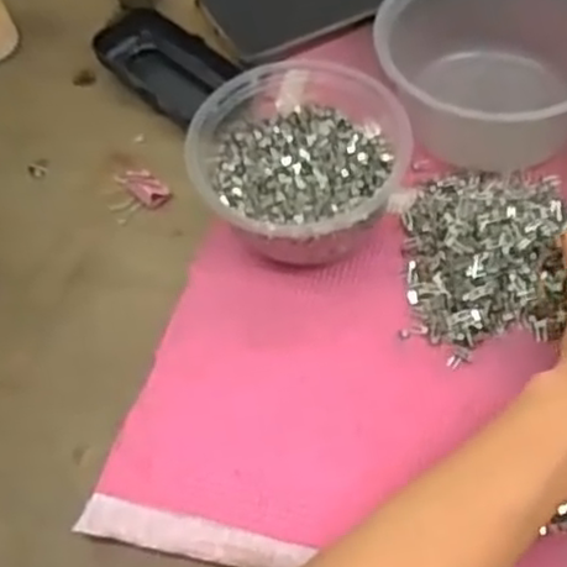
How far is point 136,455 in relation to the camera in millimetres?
424

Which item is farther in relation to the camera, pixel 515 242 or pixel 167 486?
pixel 515 242

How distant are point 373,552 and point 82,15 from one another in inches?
17.99

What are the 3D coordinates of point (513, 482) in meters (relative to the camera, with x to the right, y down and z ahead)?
(0.094, 0.081, 0.331)

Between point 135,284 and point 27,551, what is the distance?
0.165m

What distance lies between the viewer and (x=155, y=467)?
42.0 centimetres

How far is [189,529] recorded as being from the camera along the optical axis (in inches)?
15.91

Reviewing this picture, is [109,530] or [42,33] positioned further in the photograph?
[42,33]

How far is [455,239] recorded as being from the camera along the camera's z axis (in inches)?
18.11

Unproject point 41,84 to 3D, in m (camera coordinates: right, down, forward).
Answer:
(-0.157, -0.130, 0.601)

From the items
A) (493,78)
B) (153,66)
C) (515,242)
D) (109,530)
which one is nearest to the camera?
(109,530)

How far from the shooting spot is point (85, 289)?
20.08 inches

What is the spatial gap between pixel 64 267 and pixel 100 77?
0.507 ft

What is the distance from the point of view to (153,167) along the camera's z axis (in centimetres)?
54.5

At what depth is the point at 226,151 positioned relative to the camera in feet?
1.582

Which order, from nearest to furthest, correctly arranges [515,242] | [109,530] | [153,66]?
[109,530], [515,242], [153,66]

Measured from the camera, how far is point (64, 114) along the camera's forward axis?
58.8 centimetres

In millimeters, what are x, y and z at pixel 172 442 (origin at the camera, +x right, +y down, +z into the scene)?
(-54, 80, 426)

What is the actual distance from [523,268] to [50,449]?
0.266 m

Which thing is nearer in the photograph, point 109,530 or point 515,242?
point 109,530

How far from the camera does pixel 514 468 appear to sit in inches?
13.10

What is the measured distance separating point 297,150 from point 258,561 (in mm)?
230

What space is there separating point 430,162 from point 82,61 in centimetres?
25.4
